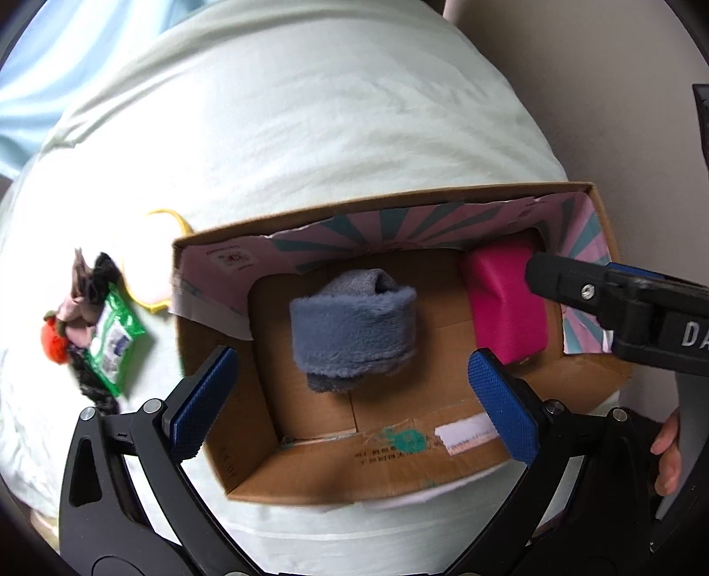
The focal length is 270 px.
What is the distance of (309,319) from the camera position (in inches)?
6.38

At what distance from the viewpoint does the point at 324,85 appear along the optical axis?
0.851 ft

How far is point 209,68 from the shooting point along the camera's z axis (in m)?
0.269

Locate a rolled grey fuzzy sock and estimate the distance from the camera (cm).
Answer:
(354, 332), 15.0 cm

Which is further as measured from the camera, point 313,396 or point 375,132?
point 375,132

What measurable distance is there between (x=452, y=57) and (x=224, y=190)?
0.343 meters

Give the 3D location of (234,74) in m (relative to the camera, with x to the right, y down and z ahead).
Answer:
(-0.160, -0.271, 0.266)

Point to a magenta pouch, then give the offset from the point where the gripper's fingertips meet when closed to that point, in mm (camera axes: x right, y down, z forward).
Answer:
(505, 306), offset (110, -13, 43)

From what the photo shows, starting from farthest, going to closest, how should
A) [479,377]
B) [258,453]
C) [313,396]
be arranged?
[313,396], [258,453], [479,377]

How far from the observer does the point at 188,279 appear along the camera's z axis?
139mm

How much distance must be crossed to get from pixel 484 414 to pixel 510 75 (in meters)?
0.572

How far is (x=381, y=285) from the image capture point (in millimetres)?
165

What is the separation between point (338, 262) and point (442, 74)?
0.276 metres

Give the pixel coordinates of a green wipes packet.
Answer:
(115, 341)

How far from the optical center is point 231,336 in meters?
0.175

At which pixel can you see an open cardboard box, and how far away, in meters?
[248,478], 0.135 meters

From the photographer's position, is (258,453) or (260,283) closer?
(258,453)

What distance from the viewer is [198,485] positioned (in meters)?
0.192

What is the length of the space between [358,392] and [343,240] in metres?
0.120

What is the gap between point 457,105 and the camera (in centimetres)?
25.1

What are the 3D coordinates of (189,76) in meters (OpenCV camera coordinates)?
(-0.244, -0.297, 0.268)
